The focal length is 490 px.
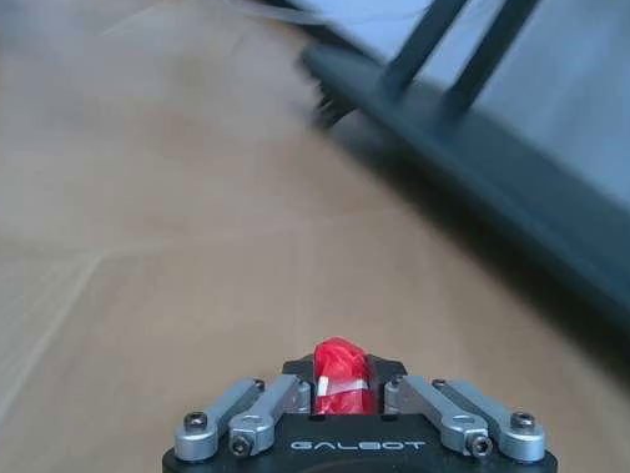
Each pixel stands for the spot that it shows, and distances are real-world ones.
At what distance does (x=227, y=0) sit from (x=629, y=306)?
103.1 cm

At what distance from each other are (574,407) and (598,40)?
68.2 cm

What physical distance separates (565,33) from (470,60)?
0.581 ft

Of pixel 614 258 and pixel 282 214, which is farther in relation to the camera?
pixel 614 258

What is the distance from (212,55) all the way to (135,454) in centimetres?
64.9

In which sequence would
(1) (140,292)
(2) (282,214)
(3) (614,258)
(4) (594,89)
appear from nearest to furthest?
(1) (140,292)
(2) (282,214)
(3) (614,258)
(4) (594,89)

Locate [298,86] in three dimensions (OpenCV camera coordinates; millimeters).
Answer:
(-27, -248, 822)

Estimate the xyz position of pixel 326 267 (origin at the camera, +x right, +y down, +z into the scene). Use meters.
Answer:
(0.009, 0.026, 0.407)

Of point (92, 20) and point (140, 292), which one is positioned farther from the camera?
point (92, 20)

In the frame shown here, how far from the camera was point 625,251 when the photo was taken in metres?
0.55

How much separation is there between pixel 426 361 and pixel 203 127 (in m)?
0.33

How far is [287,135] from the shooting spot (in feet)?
2.02

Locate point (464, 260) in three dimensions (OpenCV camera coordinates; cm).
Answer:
(16.7, 2.7, 54.5)

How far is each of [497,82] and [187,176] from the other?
0.72 metres

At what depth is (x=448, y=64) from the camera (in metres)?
0.99

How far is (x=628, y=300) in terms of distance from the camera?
437 millimetres

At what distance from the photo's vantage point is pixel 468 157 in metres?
0.57

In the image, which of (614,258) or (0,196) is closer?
(0,196)

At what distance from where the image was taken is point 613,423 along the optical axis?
41.0 centimetres

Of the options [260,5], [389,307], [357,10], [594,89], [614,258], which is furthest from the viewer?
[260,5]

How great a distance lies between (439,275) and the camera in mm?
490

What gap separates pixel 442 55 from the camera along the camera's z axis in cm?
100.0

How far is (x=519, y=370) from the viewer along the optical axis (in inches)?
16.28
